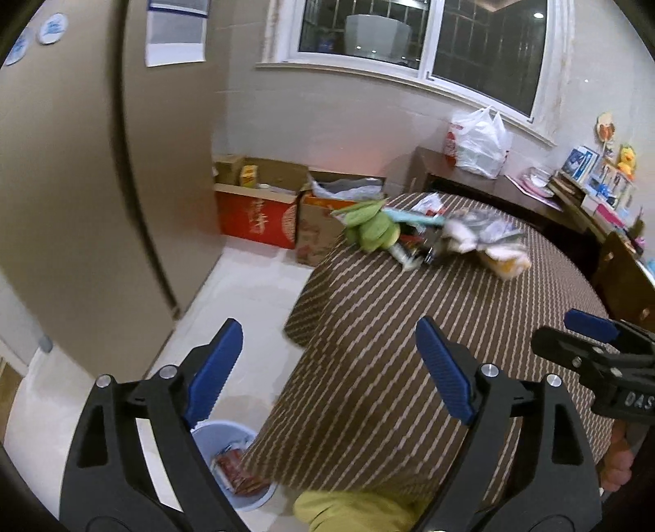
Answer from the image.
Q1. closest to cam between the blue bin at (229,438) and the point at (345,104)?
A1. the blue bin at (229,438)

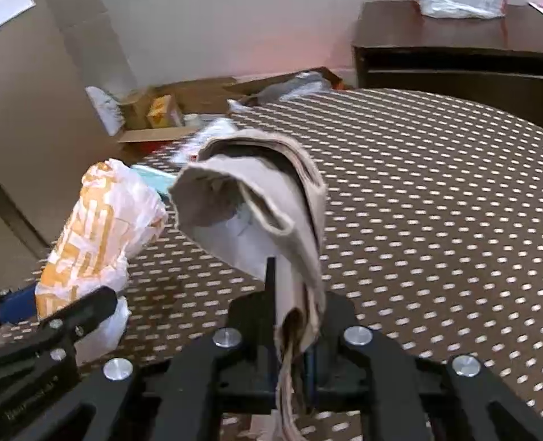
Q2. closest to cam between the point at (196,372) and the polka-dot round table at (481,209)?
A2. the point at (196,372)

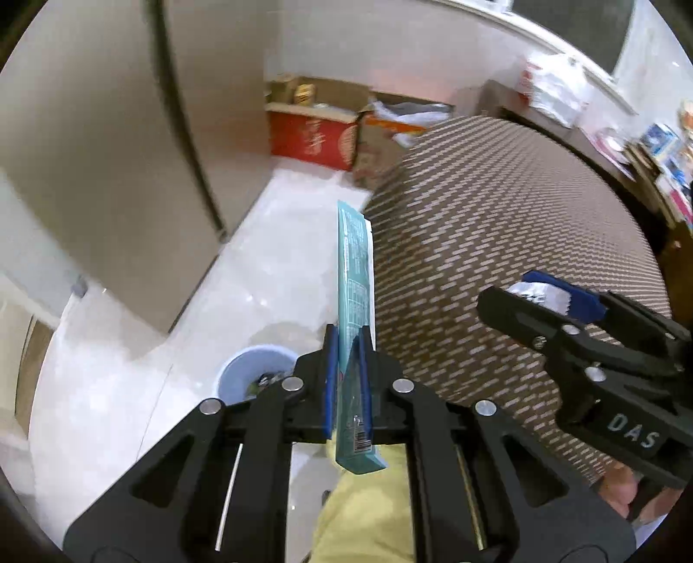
Q3. closest to cam between the floor at (242,268) and the long teal wrapper at (353,277)?
A3. the long teal wrapper

